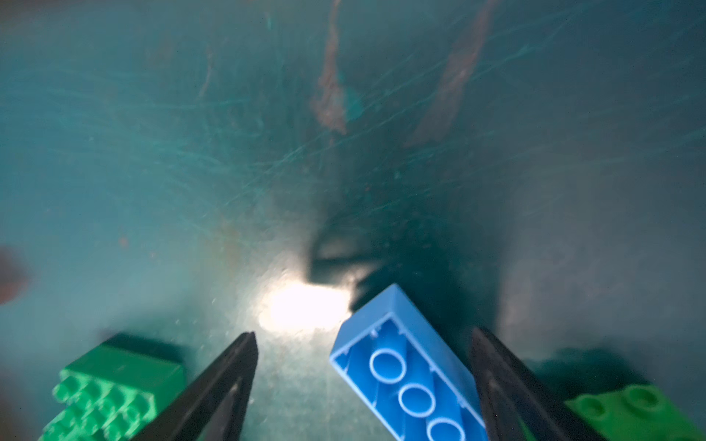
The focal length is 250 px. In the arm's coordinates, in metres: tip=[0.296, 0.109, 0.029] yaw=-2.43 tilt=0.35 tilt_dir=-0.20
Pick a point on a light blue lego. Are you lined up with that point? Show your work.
Light blue lego: at (393, 359)
Spot straight below the gripper: (351, 345)
Offset right in the image ≈ 0.017 m
Offset up in the image ≈ -0.003 m
Image right, in the arm's axes = (cos(yaw), sin(yaw)) = (cos(-2.43), sin(-2.43)) = (-0.757, -0.653)
Image up, in the arm's axes = (-sin(yaw), cos(yaw)) = (0.653, -0.757)
Move = offset right × image right + offset up × image up = 0.017 × (-0.757, -0.653) + (-0.003) × (0.653, -0.757) = (-0.015, -0.009) m
Target = tip + move = (0.296, 0.109) + (-0.015, -0.009) = (0.281, 0.100) m
Length of the move = √((-0.015)² + (-0.009)²) = 0.017 m
Lined up (within 0.02 m)? 0.017 < 0.02, so yes
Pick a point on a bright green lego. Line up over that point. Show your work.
Bright green lego: at (118, 386)
Spot straight below the gripper: (351, 345)
Offset right in the image ≈ -0.123 m
Offset up in the image ≈ -0.043 m
Image right, in the arm's axes = (cos(yaw), sin(yaw)) = (cos(-2.43), sin(-2.43)) = (-0.757, -0.653)
Image up, in the arm's axes = (-sin(yaw), cos(yaw)) = (0.653, -0.757)
Move = offset right × image right + offset up × image up = -0.123 × (-0.757, -0.653) + (-0.043) × (0.653, -0.757) = (0.065, 0.113) m
Target = tip + move = (0.296, 0.109) + (0.065, 0.113) = (0.361, 0.222) m
Length of the move = √(0.065² + 0.113²) = 0.130 m
Lined up to begin with (within 0.02 m)? 0.130 ≥ 0.02, so no
